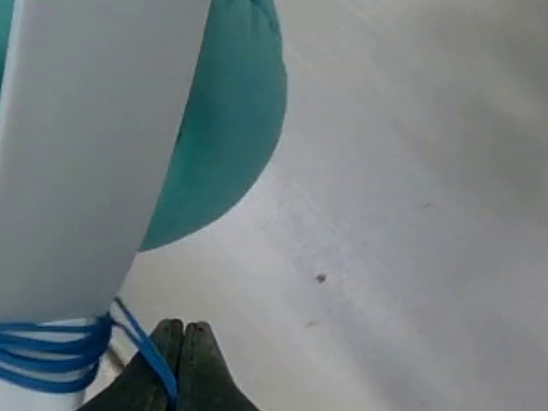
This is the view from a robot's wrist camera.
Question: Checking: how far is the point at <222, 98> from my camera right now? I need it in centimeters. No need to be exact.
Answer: 13 centimetres

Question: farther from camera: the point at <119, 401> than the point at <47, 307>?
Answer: No

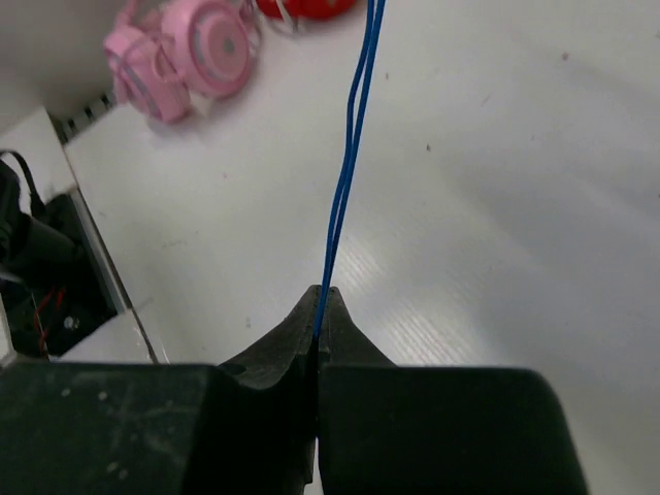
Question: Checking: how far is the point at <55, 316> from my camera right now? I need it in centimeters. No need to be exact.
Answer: 38 centimetres

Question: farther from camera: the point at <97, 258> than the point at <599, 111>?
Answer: Yes

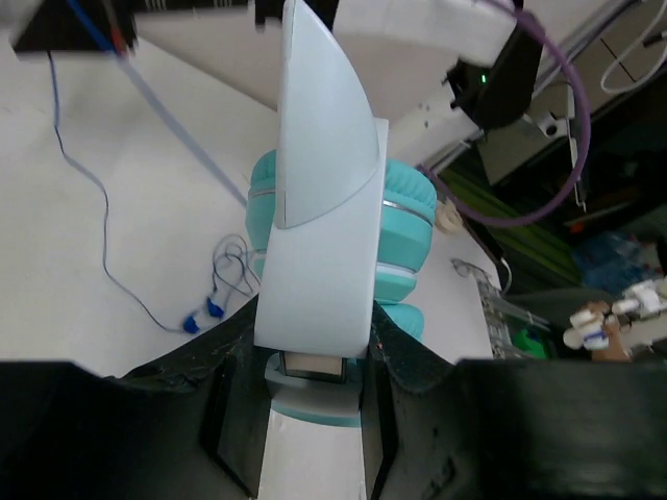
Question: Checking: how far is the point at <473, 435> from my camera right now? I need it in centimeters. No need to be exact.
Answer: 3 centimetres

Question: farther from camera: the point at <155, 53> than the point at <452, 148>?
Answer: No

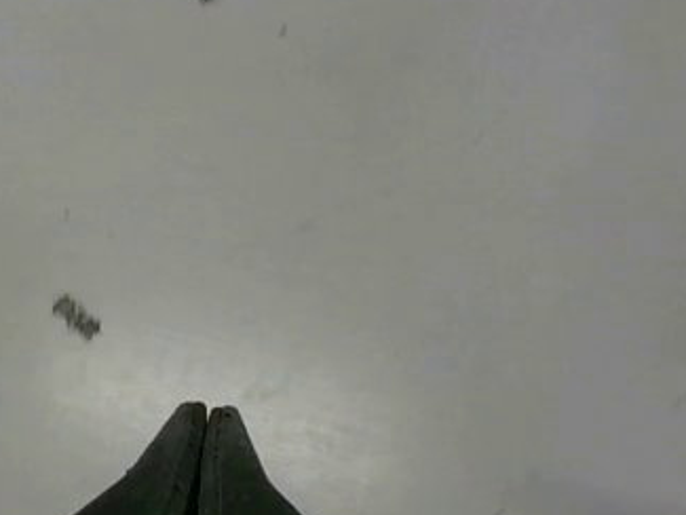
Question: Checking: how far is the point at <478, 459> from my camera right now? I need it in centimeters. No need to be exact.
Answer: 32 centimetres

